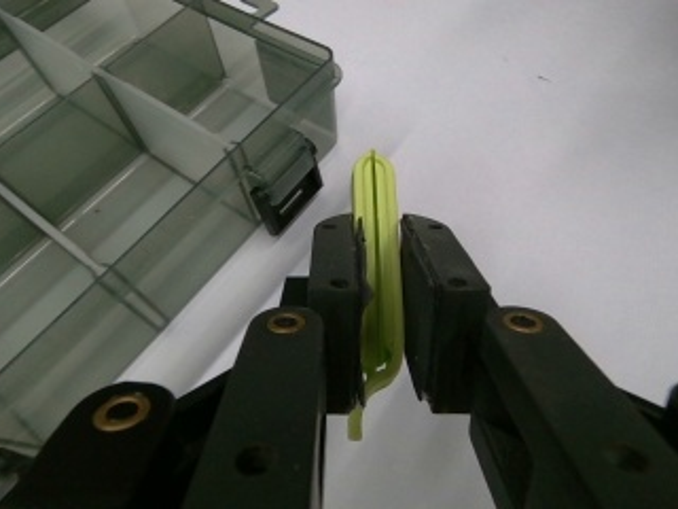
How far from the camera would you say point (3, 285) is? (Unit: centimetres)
16.3
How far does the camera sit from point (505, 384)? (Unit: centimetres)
6.5
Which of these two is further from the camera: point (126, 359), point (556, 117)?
point (556, 117)
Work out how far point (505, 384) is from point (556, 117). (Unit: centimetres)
15.4
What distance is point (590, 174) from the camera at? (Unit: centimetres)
17.0
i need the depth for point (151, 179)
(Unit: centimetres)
18.1
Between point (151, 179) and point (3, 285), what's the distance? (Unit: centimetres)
6.3
